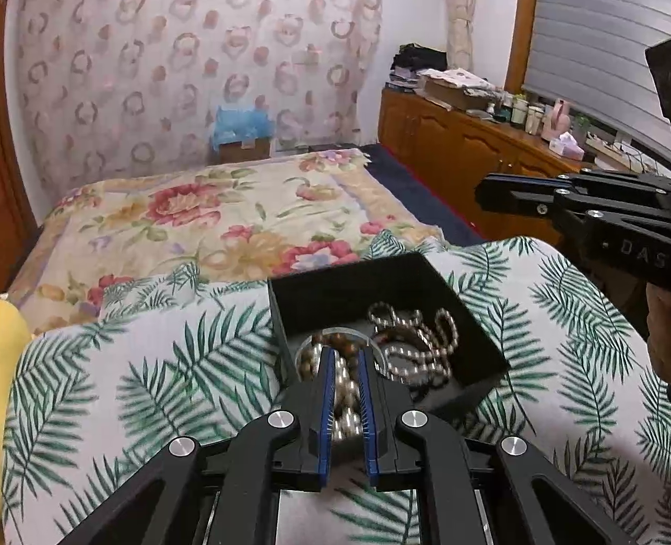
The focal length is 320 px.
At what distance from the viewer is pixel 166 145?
1.65m

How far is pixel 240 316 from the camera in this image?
0.27 m

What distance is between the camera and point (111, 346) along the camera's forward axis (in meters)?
0.23

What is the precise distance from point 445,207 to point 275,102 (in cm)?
134.5

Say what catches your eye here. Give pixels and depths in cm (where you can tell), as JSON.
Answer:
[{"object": "wooden cabinet", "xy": [452, 152], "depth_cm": 157.9}, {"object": "palm-leaf cushion", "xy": [150, 371], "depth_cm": 21.7}, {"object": "clear round dish", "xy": [343, 334]}, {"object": "floral bedspread", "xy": [223, 220], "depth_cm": 92.0}, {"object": "pearl strand", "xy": [345, 413]}, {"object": "black open box", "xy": [445, 298], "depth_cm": 23.7}]

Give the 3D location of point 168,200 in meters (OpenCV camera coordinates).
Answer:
(-0.585, -0.252, 1.000)

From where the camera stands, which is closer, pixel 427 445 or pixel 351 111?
pixel 427 445

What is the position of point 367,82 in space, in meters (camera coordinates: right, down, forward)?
(0.208, -1.306, 1.927)

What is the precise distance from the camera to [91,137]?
53.80 inches

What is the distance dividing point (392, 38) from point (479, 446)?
237.7cm

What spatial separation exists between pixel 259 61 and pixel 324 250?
1506 mm

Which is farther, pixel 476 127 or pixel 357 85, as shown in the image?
pixel 357 85

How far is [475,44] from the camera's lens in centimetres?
156.0

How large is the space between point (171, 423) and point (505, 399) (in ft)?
0.83

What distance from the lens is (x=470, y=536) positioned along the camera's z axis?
39mm

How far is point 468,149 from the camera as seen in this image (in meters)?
1.47

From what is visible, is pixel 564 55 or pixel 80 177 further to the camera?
pixel 80 177

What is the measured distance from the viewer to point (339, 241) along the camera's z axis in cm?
83.9
